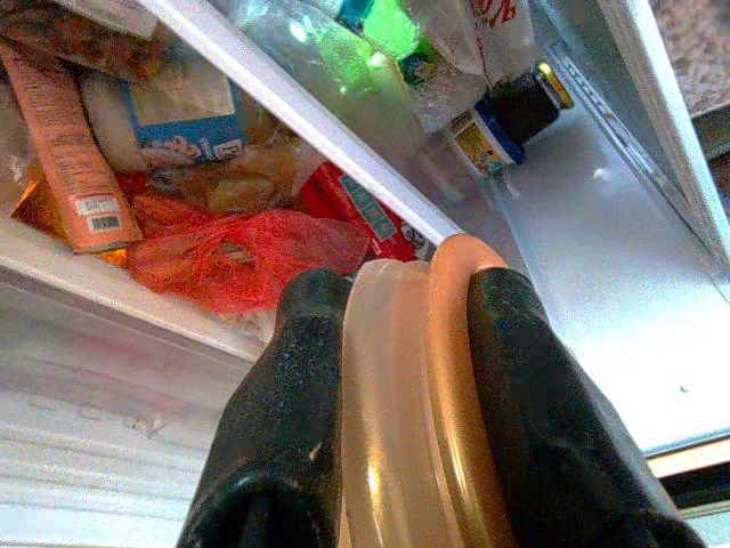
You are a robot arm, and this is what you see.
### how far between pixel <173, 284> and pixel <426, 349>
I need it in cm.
Around 33.3 cm

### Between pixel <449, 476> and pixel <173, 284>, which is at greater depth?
Pixel <173, 284>

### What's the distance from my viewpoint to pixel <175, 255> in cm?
Around 35.7 cm

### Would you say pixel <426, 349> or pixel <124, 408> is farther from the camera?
Pixel <124, 408>

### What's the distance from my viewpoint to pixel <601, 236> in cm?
Around 47.1 cm

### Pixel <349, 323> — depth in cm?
Around 8.3 cm

